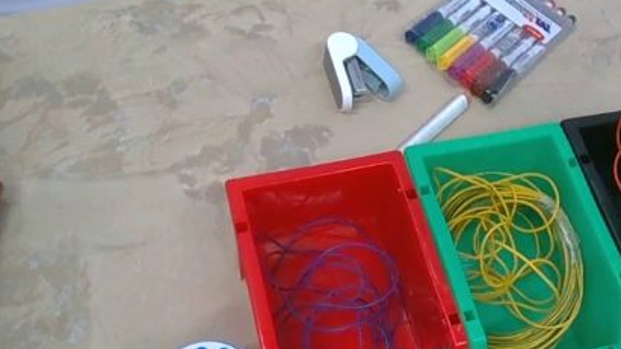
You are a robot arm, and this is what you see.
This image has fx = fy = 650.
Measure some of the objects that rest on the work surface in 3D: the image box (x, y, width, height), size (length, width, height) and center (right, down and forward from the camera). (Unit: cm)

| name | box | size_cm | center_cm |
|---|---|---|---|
| blue white stapler | [325, 32, 78, 80] | [6.4, 5.6, 2.7] | [4.1, -8.3, 55.3] |

